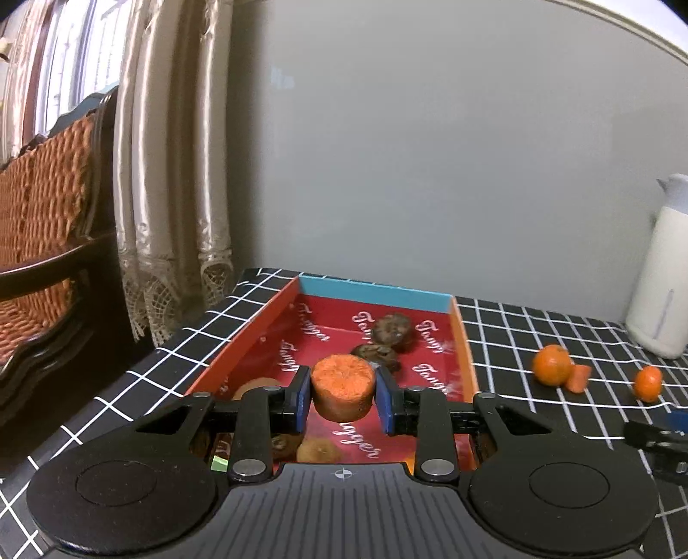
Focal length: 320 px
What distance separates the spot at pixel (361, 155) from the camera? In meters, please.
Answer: 0.462 meters
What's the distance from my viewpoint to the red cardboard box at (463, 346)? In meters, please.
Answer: 0.232 meters
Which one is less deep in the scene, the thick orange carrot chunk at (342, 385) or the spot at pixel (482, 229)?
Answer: the thick orange carrot chunk at (342, 385)
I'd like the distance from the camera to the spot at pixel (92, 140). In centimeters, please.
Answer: 44.2 centimeters
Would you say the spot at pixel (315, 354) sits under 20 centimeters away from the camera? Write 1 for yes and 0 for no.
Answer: 0
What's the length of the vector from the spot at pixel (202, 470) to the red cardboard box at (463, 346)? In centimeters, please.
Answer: 21.4 centimeters
